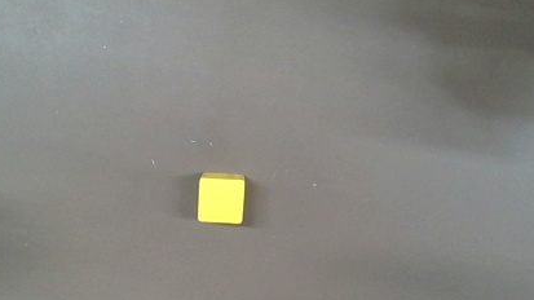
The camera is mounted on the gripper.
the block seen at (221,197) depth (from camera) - 22 inches
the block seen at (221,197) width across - 2 inches
